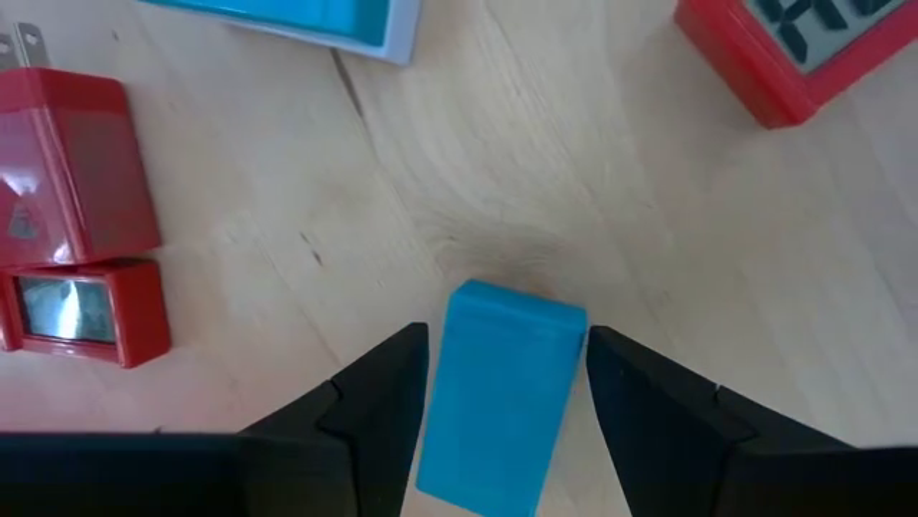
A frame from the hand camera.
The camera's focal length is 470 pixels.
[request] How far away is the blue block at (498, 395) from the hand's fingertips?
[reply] 1.4 centimetres away.
